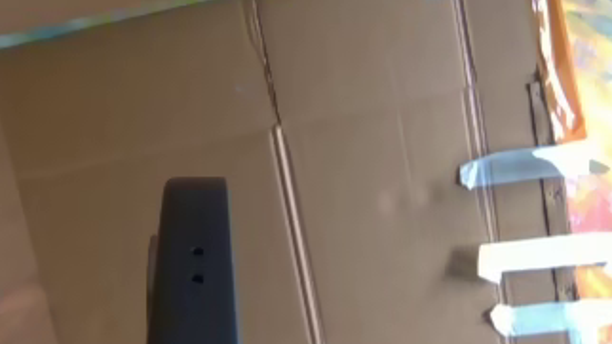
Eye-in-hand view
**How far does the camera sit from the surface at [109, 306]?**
about 99.5 centimetres

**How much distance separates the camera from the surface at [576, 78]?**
about 101.9 centimetres

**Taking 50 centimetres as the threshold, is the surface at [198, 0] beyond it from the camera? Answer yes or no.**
yes

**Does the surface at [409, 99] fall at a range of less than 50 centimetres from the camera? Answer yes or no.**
no

